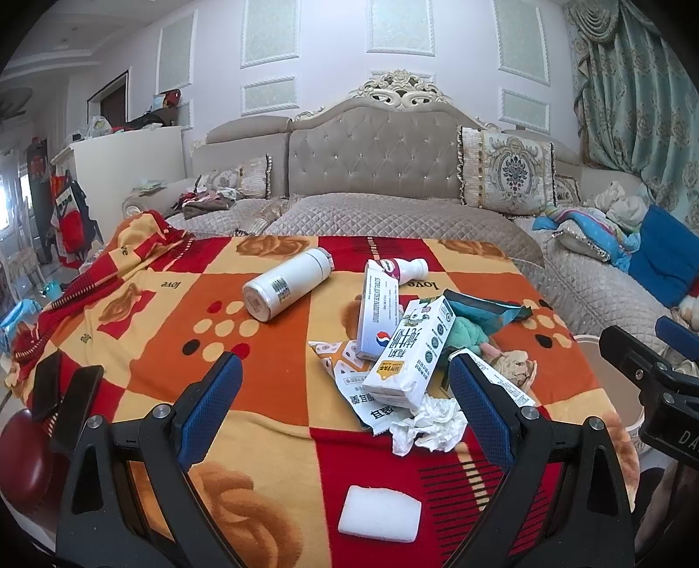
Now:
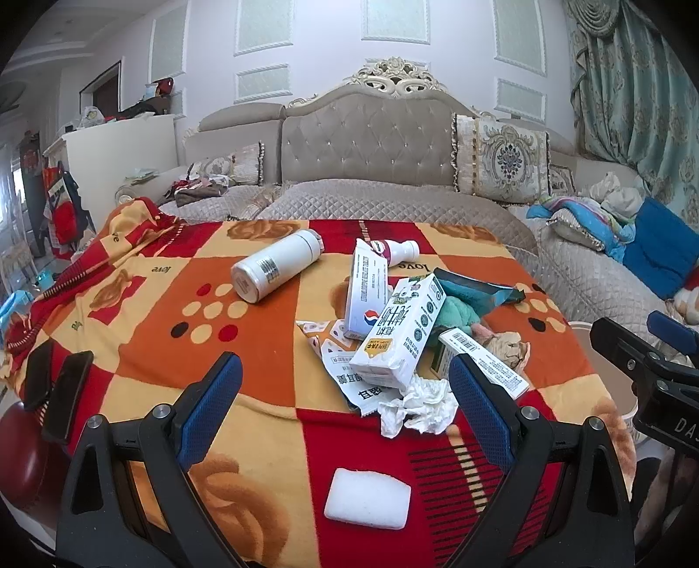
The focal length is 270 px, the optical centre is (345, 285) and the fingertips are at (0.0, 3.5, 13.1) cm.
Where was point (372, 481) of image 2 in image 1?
[384, 497]
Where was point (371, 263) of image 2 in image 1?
[383, 284]
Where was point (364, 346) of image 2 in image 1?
[376, 368]
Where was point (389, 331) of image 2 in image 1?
[401, 353]
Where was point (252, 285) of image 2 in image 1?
[264, 304]
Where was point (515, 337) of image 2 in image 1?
[523, 355]
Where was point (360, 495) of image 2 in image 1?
[372, 510]
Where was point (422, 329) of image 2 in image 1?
[433, 351]
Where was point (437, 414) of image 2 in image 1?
[446, 433]
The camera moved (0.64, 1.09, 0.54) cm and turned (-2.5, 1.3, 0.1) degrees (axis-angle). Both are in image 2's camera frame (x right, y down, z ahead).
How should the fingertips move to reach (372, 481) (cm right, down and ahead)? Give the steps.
In image 1: (384, 497)
Lens distortion: too large to triangulate
Estimated depth ≈ 15.6 cm
Right of the camera ≈ 1.9 cm
Down from the camera ≈ 14.1 cm
From the fingertips = (right, down, depth) - fingertips = (1.9, 14.1, 15.6) - (0.0, 3.5, 13.1) = (1.9, 10.6, 2.5) cm
Is that point where the fingertips would close? no
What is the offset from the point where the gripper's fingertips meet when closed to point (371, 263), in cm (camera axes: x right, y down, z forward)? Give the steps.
In image 1: (383, 284)
Lens distortion: small
With the camera's turn undone = (383, 284) rotated by (2.5, -1.3, -0.1) degrees = (377, 272)
Disparity in y = 272 - 263 = 9 px, too small to triangulate
Estimated depth ≈ 32.2 cm
Right of the camera = (x - centre x) · depth / focal length = (371 - 345) · 32.2 / 270 = 3.1 cm
Down from the camera = (y - centre y) · depth / focal length = (263 - 285) · 32.2 / 270 = -2.6 cm
From the fingertips = (right, down, depth) - fingertips = (3.1, -2.6, 32.2) - (0.0, 3.5, 13.1) = (3.1, -6.1, 19.1) cm
Is that point where the fingertips would close? no
